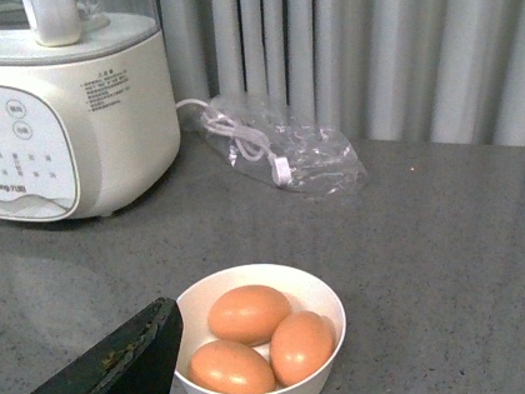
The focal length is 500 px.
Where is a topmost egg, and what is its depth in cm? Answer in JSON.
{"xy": [248, 314], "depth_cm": 34.2}
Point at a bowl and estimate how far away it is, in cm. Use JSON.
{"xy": [305, 290], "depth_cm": 36.5}
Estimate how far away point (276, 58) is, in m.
0.642
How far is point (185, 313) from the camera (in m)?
0.339
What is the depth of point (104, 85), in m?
0.436
